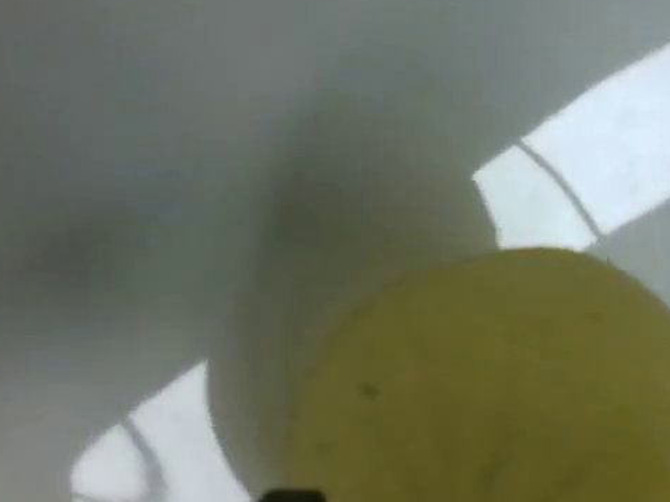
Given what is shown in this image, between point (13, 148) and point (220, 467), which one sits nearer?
point (13, 148)

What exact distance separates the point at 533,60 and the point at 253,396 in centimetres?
5.2

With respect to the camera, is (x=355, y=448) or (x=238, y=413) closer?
(x=355, y=448)

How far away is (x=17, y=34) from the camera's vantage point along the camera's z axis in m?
0.128

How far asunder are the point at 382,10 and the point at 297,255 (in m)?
0.030

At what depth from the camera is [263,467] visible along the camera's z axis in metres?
0.156

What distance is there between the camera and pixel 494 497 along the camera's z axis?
0.392 ft

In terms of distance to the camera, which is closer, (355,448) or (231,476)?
(355,448)

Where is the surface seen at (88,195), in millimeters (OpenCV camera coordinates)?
(-26, -6, 136)

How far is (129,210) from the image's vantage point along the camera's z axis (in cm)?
13.9

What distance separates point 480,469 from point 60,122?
0.055 meters

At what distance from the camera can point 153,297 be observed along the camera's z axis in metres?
0.143

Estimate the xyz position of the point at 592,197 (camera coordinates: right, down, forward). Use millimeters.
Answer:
(33, -7, 160)

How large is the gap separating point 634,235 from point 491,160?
2.5cm

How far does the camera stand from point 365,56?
0.466 ft

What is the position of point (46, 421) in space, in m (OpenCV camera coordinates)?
(-0.031, 0.019, 0.144)

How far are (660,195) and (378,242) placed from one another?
0.041m

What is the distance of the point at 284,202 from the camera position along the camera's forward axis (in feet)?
0.475

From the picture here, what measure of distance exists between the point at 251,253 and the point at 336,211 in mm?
11

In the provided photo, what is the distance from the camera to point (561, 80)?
15.3 cm

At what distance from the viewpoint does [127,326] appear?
14.3 centimetres
